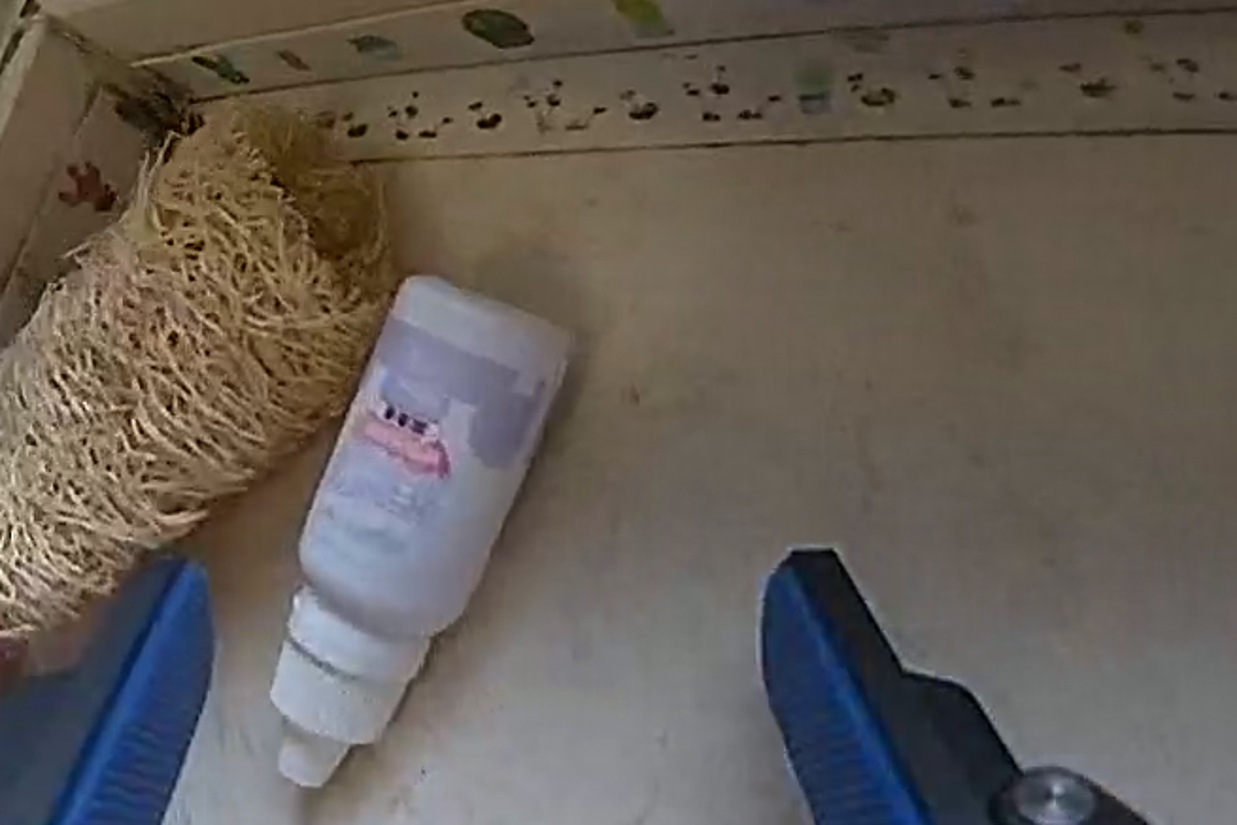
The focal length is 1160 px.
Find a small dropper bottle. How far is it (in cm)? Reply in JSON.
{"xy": [418, 482], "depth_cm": 14.4}
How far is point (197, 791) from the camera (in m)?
0.169
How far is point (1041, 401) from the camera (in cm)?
12.0
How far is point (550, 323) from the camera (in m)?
0.151
